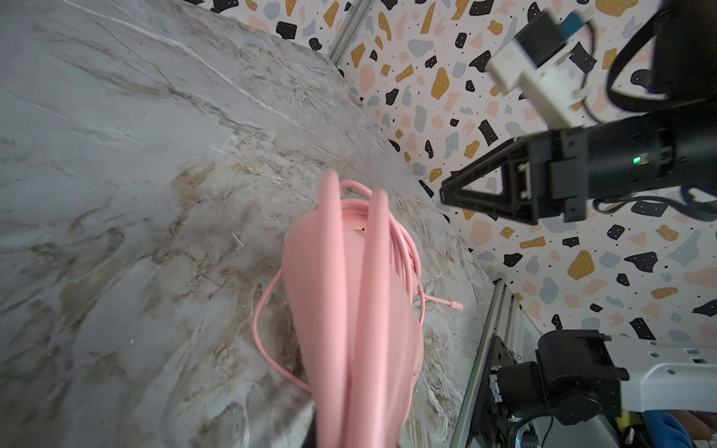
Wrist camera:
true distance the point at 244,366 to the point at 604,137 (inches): 12.8
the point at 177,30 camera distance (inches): 14.0
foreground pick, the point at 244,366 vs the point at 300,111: point at 244,366
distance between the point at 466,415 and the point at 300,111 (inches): 20.0
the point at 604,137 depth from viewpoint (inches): 7.5
